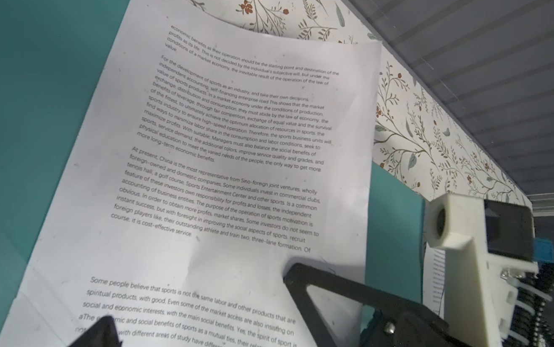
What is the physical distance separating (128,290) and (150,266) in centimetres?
1.8

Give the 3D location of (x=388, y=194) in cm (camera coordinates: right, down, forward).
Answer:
(13.6, 2.4, 36.3)

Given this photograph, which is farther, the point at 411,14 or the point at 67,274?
the point at 411,14

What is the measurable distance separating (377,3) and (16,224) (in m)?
0.477

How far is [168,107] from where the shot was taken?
210mm

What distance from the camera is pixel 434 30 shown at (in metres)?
0.439

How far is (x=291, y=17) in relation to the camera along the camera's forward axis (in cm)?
31.3

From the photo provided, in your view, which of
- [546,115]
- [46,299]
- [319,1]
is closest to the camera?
[46,299]

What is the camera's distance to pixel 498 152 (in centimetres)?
64.6

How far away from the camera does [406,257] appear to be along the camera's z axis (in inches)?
14.36

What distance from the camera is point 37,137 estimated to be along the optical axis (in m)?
0.158

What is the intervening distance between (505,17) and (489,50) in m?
0.054

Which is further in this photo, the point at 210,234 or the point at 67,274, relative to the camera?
the point at 210,234

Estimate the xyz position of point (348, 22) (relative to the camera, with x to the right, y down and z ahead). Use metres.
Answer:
(0.092, -0.186, 0.377)

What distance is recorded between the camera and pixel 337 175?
232mm

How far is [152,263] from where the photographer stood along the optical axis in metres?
0.186

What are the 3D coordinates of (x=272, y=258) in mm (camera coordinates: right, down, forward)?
(-4, 60, 218)

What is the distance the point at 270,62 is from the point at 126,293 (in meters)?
0.218

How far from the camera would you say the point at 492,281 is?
6.55 inches

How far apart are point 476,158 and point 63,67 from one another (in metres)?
0.639

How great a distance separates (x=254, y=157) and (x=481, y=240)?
160 mm

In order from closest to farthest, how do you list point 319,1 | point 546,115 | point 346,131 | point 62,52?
point 62,52, point 346,131, point 319,1, point 546,115

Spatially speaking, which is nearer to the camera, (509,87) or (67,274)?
(67,274)
